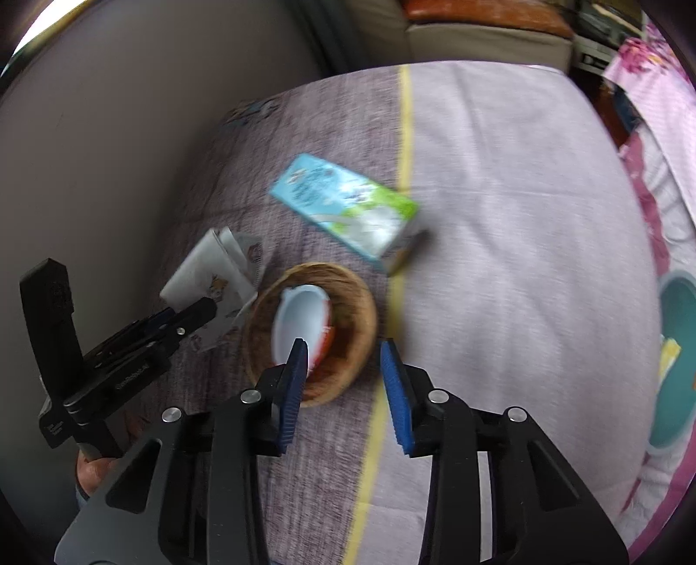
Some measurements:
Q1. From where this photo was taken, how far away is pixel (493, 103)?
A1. 21.1 cm

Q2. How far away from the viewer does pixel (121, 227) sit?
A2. 31.4 cm

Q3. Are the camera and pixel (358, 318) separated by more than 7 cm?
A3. Yes

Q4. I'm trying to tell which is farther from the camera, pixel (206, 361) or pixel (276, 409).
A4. Pixel (206, 361)

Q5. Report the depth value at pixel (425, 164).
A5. 21.7 cm

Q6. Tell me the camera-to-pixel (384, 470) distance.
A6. 15.7 cm

